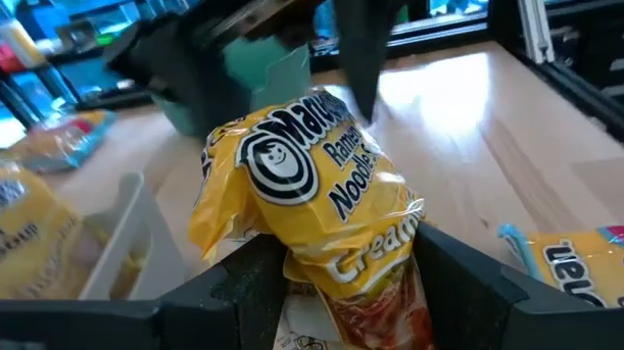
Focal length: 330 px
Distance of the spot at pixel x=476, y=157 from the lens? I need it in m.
0.282 meters
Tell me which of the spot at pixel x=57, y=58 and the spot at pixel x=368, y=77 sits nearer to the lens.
the spot at pixel x=368, y=77
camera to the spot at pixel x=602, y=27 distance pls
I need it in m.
0.437 meters
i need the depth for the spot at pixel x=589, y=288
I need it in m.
0.144 meters
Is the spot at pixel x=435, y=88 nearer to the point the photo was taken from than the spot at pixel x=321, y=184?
no
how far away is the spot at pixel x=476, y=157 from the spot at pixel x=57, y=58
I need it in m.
2.251 meters
